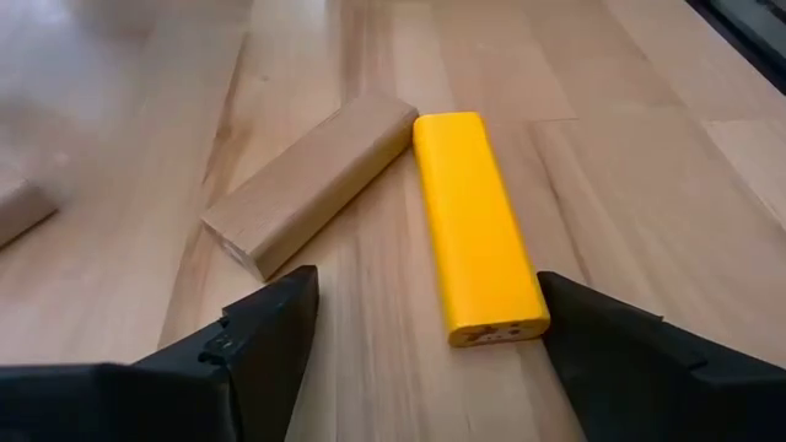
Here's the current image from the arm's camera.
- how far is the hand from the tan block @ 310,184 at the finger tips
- around 47 millimeters
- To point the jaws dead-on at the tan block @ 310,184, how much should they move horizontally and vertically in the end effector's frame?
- left: 35 millimeters, up: 27 millimeters
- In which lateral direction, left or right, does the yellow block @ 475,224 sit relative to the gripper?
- right
